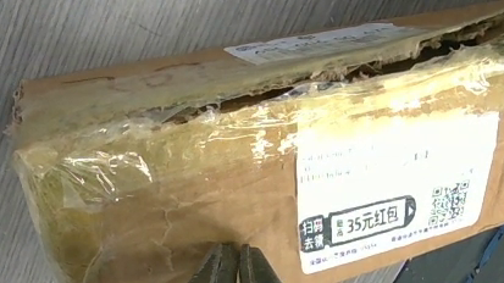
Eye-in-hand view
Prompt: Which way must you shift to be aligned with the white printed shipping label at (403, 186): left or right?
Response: Going by the photo, right.

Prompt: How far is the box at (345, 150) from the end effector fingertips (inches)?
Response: The box at (345, 150) is 1.8 in away.

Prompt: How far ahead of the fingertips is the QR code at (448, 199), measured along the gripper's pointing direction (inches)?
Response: 1.0 in ahead.

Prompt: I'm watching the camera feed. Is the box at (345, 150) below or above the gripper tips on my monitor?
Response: The box at (345, 150) appears above the gripper tips in the shot.

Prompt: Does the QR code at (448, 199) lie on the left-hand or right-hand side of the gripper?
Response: That's right.

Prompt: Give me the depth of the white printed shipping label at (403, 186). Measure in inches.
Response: Roughly 6.2 in from the viewpoint.

